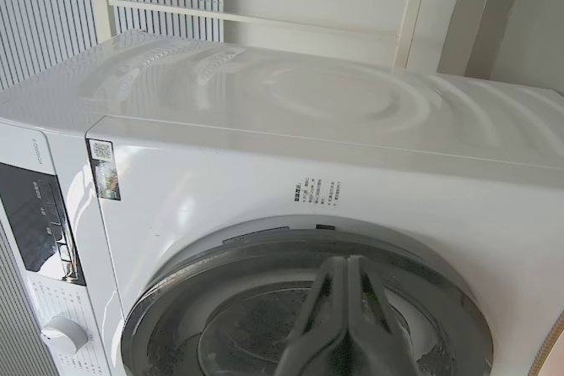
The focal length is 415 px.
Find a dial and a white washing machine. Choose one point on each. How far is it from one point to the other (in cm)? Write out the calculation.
Dial: pixel (64, 333), depth ≈ 56.1 cm
White washing machine: pixel (385, 153), depth ≈ 46.8 cm
Gap across the image ≈ 48.0 cm
Depth gap = 56.1 - 46.8 = 9.3 cm
Distance = √(gap across the image² + depth gap²) = √(48.0² + 9.3²) = 48.9 cm
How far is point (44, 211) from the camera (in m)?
0.467
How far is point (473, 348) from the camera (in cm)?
53.2
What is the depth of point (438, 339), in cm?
54.4
